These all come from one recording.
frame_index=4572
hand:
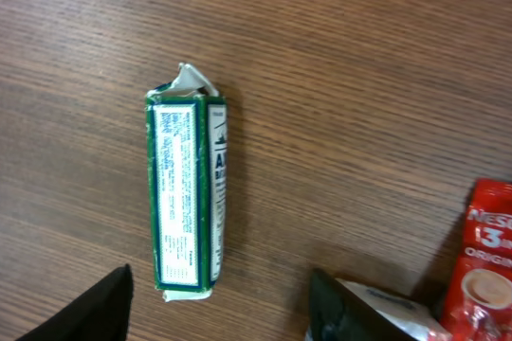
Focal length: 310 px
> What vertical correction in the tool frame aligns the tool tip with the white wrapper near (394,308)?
Go 0.053 m down.
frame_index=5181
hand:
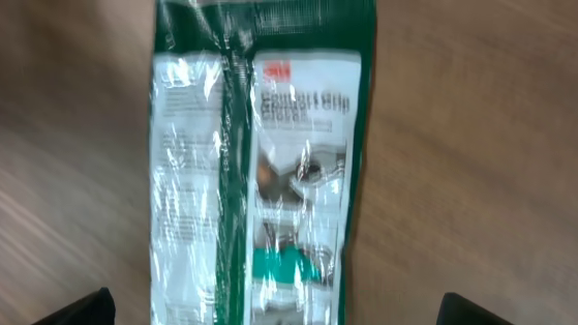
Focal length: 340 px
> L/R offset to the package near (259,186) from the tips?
0.012 m to the left or so.
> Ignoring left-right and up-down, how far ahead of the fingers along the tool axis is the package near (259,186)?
The package near (259,186) is 0.125 m ahead.
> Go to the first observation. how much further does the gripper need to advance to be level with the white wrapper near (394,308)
Looks like 0.037 m.
